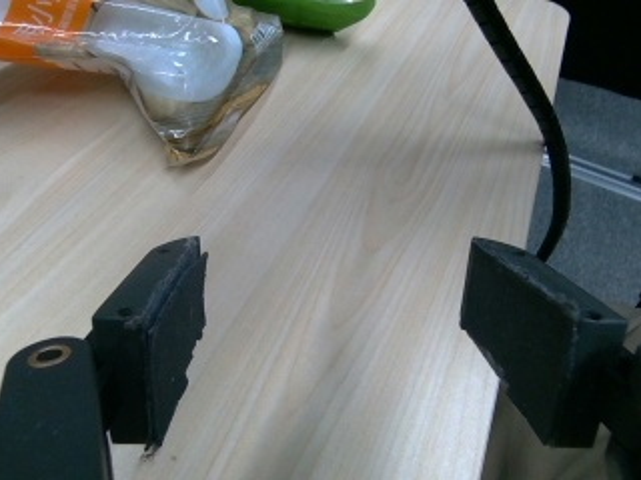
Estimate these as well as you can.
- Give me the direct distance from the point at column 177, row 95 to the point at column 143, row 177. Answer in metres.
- 0.046 metres
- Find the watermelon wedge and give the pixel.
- not in view
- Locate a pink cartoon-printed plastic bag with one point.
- can't see any pink cartoon-printed plastic bag
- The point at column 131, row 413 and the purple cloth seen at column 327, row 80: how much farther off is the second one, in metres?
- purple cloth not visible
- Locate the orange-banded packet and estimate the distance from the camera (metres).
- column 171, row 61, 0.224 metres
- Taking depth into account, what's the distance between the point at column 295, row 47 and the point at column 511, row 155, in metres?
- 0.166 metres
